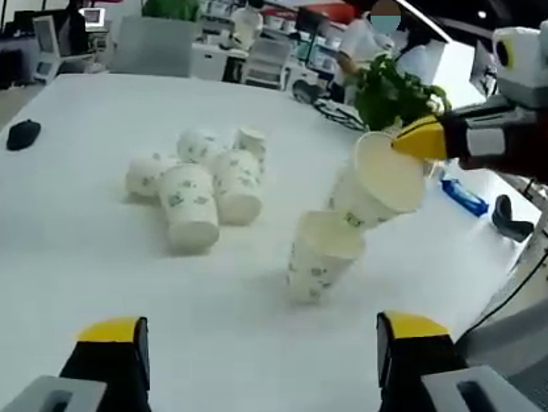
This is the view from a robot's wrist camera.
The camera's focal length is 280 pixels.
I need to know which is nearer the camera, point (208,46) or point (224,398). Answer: point (224,398)
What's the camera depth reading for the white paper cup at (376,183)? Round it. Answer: 8 in
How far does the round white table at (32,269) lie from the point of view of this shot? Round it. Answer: 8 in
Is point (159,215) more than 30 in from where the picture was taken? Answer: no
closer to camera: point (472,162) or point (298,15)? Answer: point (472,162)
